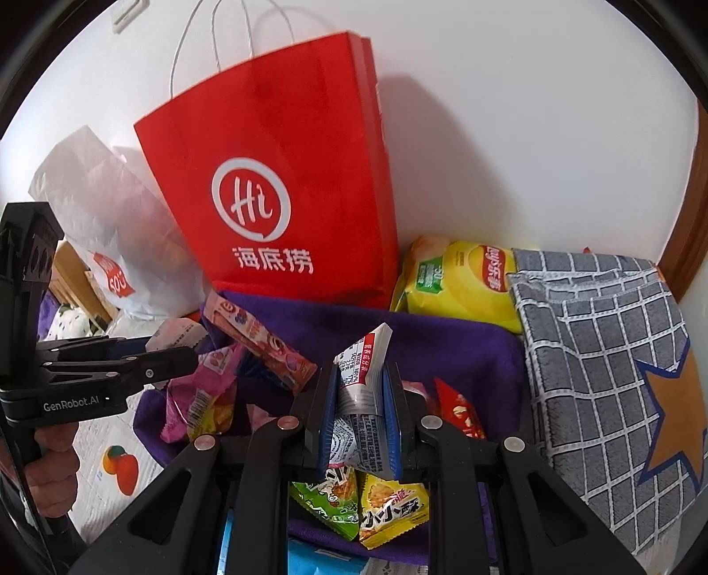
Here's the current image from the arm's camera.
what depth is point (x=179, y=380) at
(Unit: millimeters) Somewhere near 190 mm.
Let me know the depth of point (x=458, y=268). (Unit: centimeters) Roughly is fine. Looks like 28 cm.
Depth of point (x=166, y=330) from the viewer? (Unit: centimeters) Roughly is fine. 16 cm or so.
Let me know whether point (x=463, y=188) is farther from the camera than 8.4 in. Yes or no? yes
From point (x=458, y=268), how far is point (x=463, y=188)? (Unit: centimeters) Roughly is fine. Close to 9 cm.
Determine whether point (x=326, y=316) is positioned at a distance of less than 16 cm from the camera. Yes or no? no
